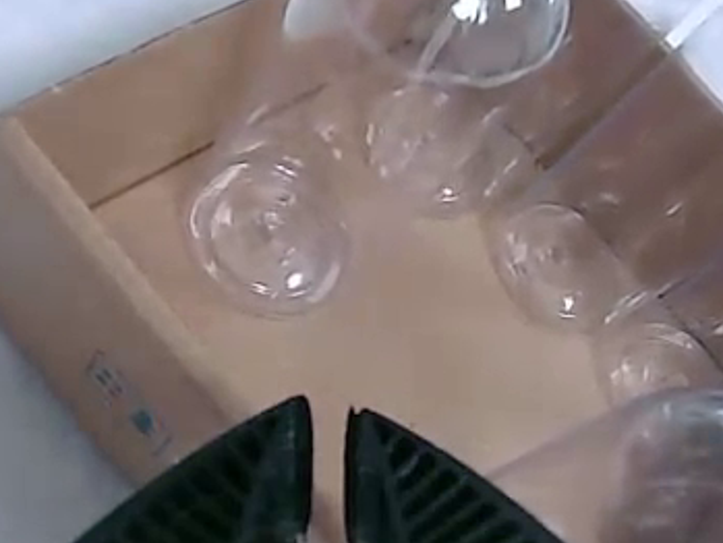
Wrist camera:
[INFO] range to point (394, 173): 24.6 cm
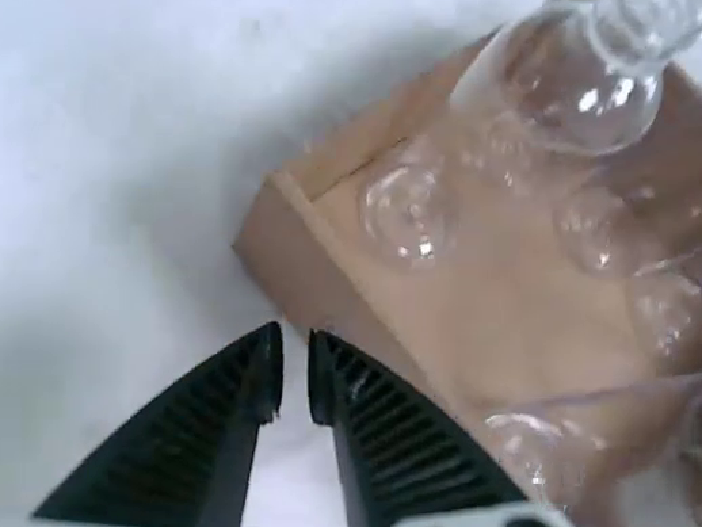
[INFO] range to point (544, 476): 21.2 cm
